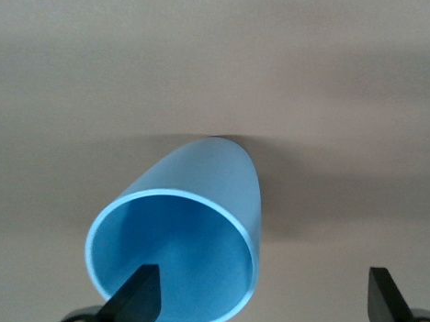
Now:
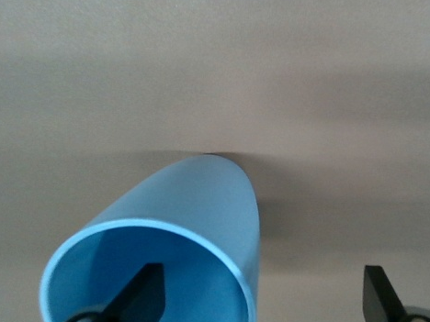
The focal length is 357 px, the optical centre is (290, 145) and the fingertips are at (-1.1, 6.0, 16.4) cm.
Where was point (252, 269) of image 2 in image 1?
[256, 231]
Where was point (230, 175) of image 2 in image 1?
[234, 155]
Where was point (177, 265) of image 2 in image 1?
[193, 230]
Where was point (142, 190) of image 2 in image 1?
[161, 167]
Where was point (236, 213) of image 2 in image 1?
[242, 186]
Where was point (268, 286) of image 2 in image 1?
[269, 252]
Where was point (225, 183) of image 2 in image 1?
[231, 162]
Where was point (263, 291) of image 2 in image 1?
[263, 254]
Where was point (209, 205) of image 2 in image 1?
[219, 179]
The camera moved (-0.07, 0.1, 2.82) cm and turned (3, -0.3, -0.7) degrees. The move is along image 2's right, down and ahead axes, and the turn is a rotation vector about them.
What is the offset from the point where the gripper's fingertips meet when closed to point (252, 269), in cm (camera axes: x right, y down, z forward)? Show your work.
In image 1: (256, 231)
Lens distortion: small
Without the rotation = (256, 231) rotated by (-3, 0.3, 0.7) degrees = (256, 251)
Parallax in y = 251 - 269 = -18 px
Pixels from centre = 251 - 145 = 106 px
Depth = (focal length * move down - pixels from centre * move ahead) / parallax = (357 * 0.1 - 106 * 2.82) / (-18) = (35.7 - 298.92) / (-18) = -263.22 / (-18) = 14.6 cm
Right of the camera = (x - centre x) * depth / focal length = (252 - 290) * 14.6 / 357 = -1.6 cm
Down from the camera = (y - centre y) * depth / focal length = (269 - 145) * 14.6 / 357 = 5.1 cm
Offset = (right, down, depth) - fingertips = (-1.6, 5.1, 14.6) - (-1.1, 6.0, 16.4) = (-0.5, -0.9, -1.8) cm
Is that point where the fingertips would close? maybe
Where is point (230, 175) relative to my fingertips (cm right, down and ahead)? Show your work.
In image 1: (234, 155)
Lens distortion: small
Without the rotation = (234, 155) rotated by (-3, 0.3, 0.7) degrees = (236, 173)
Parallax in x = 236 - 230 = 6 px, too small to triangulate
Estimated depth: about 19.3 cm
Right of the camera = (x - centre x) * depth / focal length = (230 - 290) * 19.3 / 357 = -3.2 cm
Down from the camera = (y - centre y) * depth / focal length = (175 - 145) * 19.3 / 357 = 1.6 cm
Offset = (right, down, depth) - fingertips = (-3.2, 1.6, 19.3) - (-1.1, 6.0, 16.4) = (-2.1, -4.4, 2.9) cm
Is that point where the fingertips would close? no
